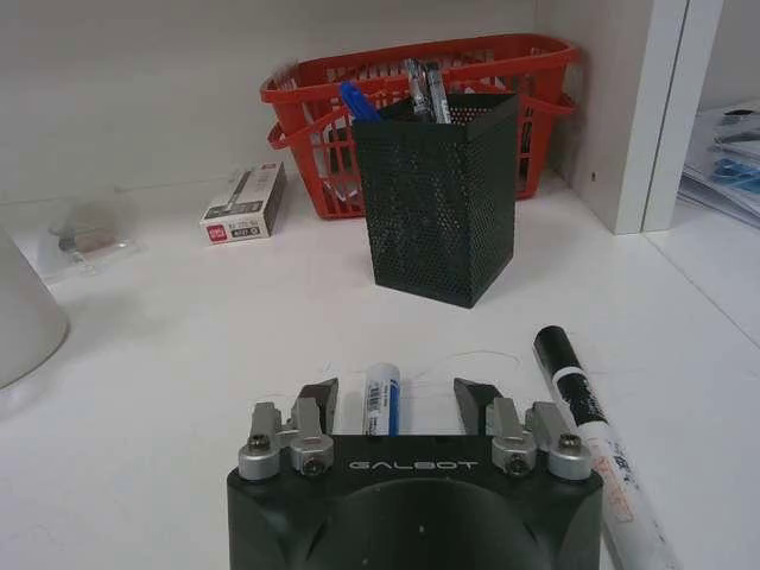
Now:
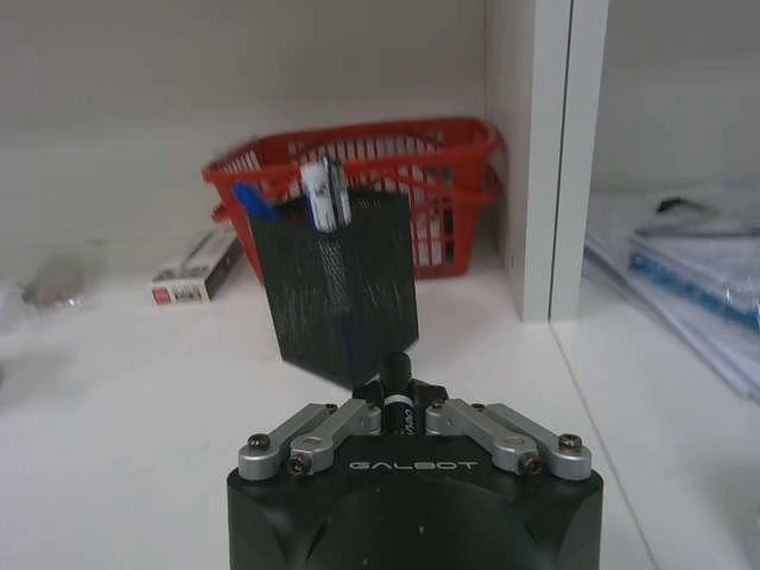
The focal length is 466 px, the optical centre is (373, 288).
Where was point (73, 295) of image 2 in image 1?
[117, 238]
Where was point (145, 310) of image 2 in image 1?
[202, 249]
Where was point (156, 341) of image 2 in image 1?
[226, 277]
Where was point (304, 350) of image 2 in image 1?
[407, 270]
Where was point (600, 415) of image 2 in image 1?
[729, 312]
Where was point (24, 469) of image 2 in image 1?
[135, 404]
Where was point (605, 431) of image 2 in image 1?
[740, 326]
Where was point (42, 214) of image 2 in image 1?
[54, 161]
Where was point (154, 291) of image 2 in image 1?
[209, 228]
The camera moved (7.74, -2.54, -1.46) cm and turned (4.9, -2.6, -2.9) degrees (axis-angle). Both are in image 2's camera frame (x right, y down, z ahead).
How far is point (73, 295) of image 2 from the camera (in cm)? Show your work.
Same point in image 1: (117, 238)
Lens distortion: small
Corrected for the turn = (117, 238) rotated by (-4.9, 2.6, 2.9) degrees = (147, 267)
Disparity in x = 147 − 73 = 74 px
Pixels from centre = 147 − 373 = -226 px
Depth = (focal length × move right − pixels from centre × move ahead) / disparity = (466 × 7.74 − (-226) × (-1.46)) / 74 = (3606.84 − 329.96) / 74 = 3276.88 / 74 = 44.3 cm
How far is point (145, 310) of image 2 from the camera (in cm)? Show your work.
Same point in image 1: (202, 249)
Lens distortion: small
Corrected for the turn = (202, 249) rotated by (-4.9, 2.6, 2.9) degrees = (227, 281)
Disparity in x = 227 − 145 = 82 px
Pixels from centre = 227 − 373 = -146 px
Depth = (focal length × move right − pixels from centre × move ahead) / disparity = (466 × 7.74 − (-146) × (-1.46)) / 82 = (3606.84 − 213.16) / 82 = 3393.68 / 82 = 41.4 cm
